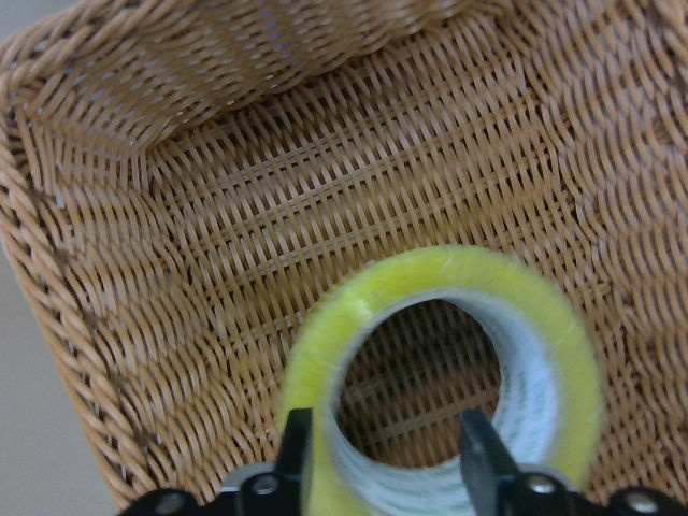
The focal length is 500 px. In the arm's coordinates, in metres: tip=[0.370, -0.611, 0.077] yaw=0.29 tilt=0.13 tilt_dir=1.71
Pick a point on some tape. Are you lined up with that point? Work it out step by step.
Tape: at (548, 416)
Going straight down, the gripper lands at: (370, 377)
Gap right in the picture: about 0.070 m
Gap up in the picture: about -0.007 m
Picture right, in the arm's axes = (cos(yaw), sin(yaw)) = (cos(0.29), sin(0.29)) = (0.958, 0.286)
Picture up, in the arm's axes = (-sin(yaw), cos(yaw)) = (-0.286, 0.958)
Move = gap right * picture right + gap up * picture up = 0.070 * (0.958, 0.286) + (-0.007) * (-0.286, 0.958) = (0.069, 0.013) m
Target = tip + move = (0.370, -0.611) + (0.069, 0.013) = (0.439, -0.598) m
Length of the move = sqrt(0.069^2 + 0.013^2) = 0.070 m
Lined up (within 0.02 m)? 0.070 >= 0.02, so no
